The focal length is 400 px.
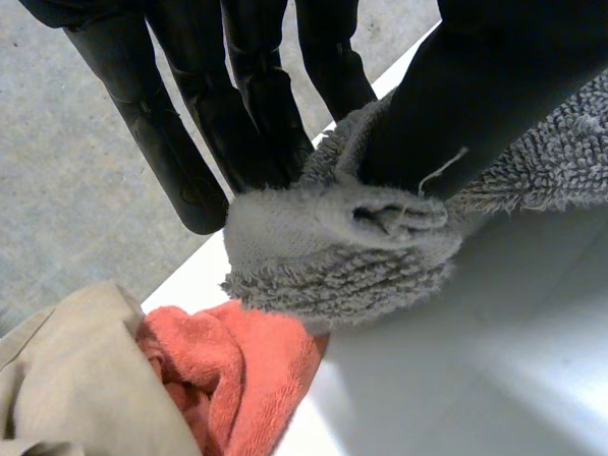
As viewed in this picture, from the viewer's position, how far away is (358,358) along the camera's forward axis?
24.0 centimetres

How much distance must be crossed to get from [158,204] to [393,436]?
1.749 ft

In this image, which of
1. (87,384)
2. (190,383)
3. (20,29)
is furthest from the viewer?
(20,29)

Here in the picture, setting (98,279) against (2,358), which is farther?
(98,279)

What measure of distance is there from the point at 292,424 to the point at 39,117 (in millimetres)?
549

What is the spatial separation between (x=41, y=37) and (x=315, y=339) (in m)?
0.558

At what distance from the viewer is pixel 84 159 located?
0.581 m

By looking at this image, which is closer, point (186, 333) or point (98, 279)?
point (186, 333)

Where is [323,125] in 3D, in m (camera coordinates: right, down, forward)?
(0.035, -0.182, 0.708)

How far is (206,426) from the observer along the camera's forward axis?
0.255 meters

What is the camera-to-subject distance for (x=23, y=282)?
57.9cm

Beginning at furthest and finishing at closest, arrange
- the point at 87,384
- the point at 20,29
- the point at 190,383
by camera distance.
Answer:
the point at 20,29 > the point at 190,383 > the point at 87,384

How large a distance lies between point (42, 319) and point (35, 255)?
293 mm

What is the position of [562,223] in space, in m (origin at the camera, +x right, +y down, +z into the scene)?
(0.142, -0.003, 0.215)

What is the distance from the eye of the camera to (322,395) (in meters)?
0.238

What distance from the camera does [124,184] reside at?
607mm

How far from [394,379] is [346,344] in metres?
0.046

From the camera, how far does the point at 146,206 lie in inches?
24.55

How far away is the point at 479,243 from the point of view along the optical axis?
242 mm

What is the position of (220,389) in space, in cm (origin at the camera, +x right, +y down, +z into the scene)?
(-5.6, 10.8, 26.8)

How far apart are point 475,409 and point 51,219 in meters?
0.604

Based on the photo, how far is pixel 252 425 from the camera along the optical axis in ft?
0.790

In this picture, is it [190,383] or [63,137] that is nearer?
[190,383]
